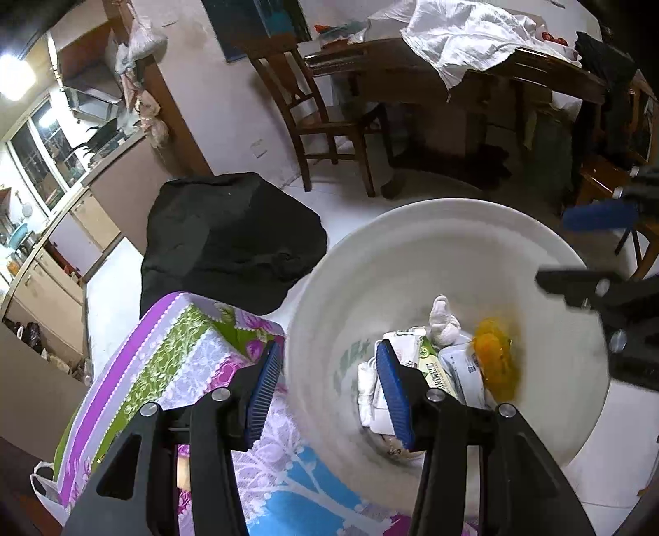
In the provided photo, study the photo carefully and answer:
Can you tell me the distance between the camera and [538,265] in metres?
0.17

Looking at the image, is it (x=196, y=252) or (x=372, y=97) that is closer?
(x=372, y=97)

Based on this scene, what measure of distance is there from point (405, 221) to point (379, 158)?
1.43 m

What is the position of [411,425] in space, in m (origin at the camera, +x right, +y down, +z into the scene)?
(0.025, 0.044, 0.065)

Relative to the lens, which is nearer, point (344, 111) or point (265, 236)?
point (265, 236)

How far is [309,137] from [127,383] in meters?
1.60

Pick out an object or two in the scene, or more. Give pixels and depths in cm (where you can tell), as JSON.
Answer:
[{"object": "wooden chair", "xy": [312, 103]}, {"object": "white bucket", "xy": [453, 247], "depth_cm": 23.2}, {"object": "crumpled tissue", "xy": [443, 325], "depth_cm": 30.0}, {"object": "floral tablecloth", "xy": [185, 351], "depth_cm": 25.2}, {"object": "yellow-orange wrapper", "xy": [494, 358], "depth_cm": 24.5}]

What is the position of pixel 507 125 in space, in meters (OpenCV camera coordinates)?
(1.079, -0.933, 1.016)

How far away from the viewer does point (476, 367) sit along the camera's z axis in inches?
10.47

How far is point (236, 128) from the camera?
1.12 m

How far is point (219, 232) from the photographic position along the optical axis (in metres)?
0.86

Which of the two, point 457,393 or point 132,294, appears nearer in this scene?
point 457,393

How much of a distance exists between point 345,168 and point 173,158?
1045 mm

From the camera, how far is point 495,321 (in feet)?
0.88

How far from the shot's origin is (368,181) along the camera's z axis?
114.0 centimetres

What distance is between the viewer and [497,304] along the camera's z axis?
25.0cm

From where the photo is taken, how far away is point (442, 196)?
1.08 metres

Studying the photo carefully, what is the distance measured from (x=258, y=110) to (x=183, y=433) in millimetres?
1537
